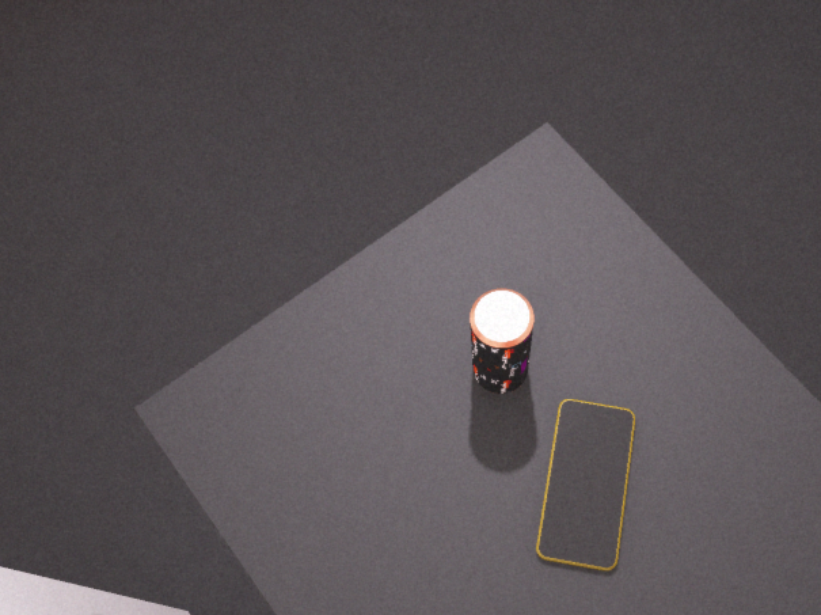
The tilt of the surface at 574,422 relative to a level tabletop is 0 degrees.
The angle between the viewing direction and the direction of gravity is 23 degrees.
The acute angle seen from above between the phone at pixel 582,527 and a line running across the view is 78 degrees.
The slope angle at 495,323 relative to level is 0 degrees.
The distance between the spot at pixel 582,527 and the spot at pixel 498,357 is 7 inches.
